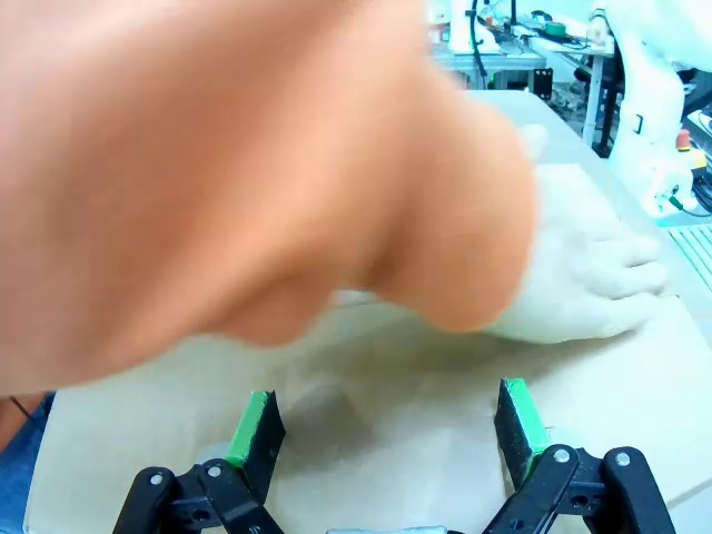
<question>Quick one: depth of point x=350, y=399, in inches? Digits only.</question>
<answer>6.2</answer>
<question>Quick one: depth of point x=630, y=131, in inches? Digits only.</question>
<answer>20.9</answer>
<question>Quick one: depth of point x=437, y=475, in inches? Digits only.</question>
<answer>5.1</answer>
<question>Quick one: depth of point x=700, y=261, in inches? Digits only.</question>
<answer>19.4</answer>
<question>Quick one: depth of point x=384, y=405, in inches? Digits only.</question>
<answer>6.0</answer>
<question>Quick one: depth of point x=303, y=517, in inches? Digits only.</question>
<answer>4.8</answer>
